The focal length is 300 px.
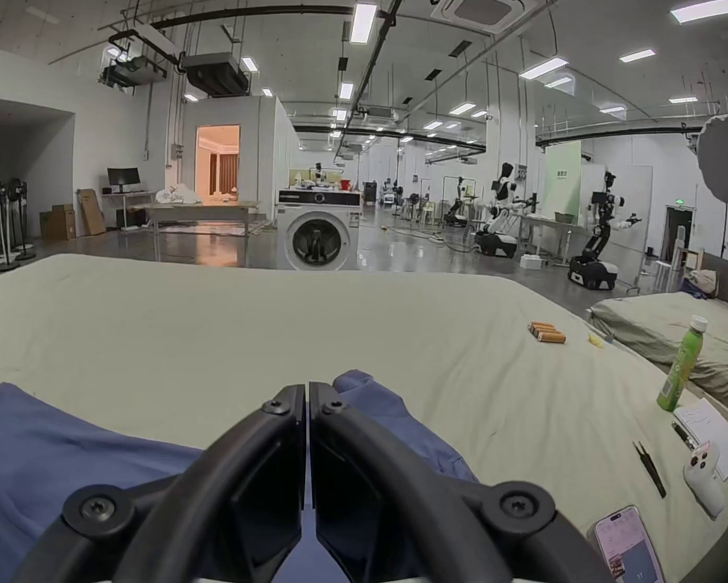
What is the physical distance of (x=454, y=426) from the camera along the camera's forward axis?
14.67 inches

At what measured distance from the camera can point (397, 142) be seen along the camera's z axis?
7.417m

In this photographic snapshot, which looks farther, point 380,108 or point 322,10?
point 380,108

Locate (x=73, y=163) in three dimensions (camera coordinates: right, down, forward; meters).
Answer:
(-4.939, -2.111, 2.997)

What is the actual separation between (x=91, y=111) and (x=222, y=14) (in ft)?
10.148

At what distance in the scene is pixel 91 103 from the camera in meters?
2.981

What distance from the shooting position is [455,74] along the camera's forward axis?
19.838ft

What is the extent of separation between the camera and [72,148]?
113.87 inches

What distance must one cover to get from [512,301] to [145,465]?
0.967 m

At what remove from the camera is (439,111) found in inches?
294.02

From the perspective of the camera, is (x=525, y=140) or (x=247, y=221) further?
(x=525, y=140)

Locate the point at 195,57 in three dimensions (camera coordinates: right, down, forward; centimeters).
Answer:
(-307.6, -448.4, 378.7)

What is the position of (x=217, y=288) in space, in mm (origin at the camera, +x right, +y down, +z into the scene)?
(-412, -2, 764)

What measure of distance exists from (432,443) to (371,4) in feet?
14.496

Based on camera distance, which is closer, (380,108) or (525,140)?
(525,140)

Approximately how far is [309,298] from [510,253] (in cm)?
462.2

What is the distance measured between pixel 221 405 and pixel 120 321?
361 mm

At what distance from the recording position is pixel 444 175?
7.743 meters

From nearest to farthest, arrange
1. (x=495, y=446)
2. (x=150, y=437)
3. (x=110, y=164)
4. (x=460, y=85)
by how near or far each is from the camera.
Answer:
(x=150, y=437) < (x=495, y=446) < (x=110, y=164) < (x=460, y=85)

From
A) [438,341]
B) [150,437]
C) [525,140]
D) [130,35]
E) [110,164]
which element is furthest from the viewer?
[525,140]

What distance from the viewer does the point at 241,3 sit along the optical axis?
3695mm

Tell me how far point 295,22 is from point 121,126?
15.905 ft

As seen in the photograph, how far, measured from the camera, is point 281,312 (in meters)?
0.668
